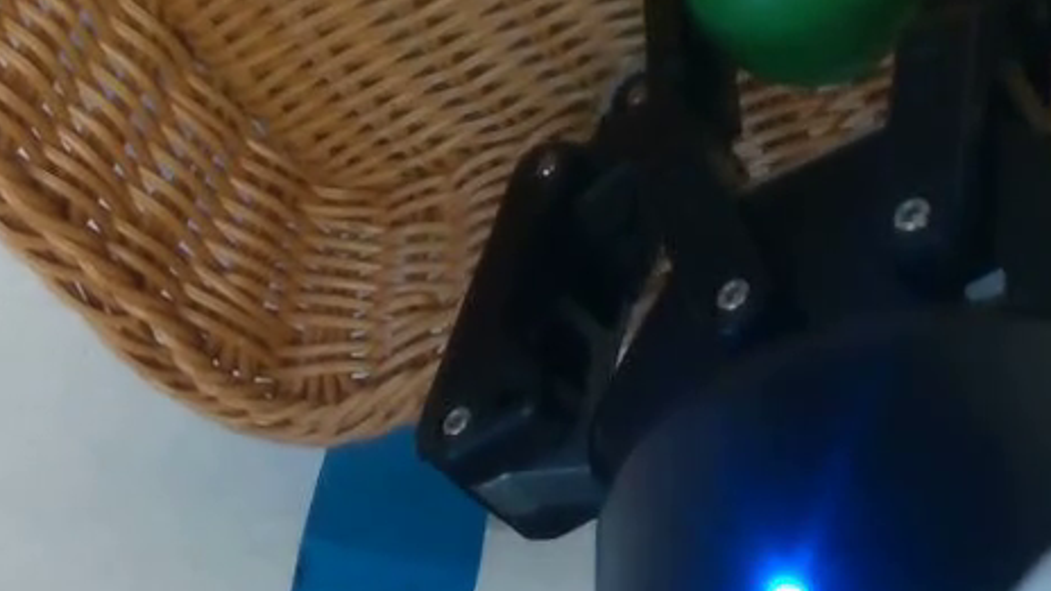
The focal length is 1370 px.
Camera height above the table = 28.0cm
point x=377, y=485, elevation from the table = 2.9cm
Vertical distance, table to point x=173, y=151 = 3.4cm
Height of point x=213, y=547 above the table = 0.0cm
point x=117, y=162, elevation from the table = 4.6cm
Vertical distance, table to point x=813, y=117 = 3.4cm
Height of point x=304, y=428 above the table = 6.8cm
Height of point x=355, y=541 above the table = 4.8cm
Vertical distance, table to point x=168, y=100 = 2.7cm
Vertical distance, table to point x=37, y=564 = 0.0cm
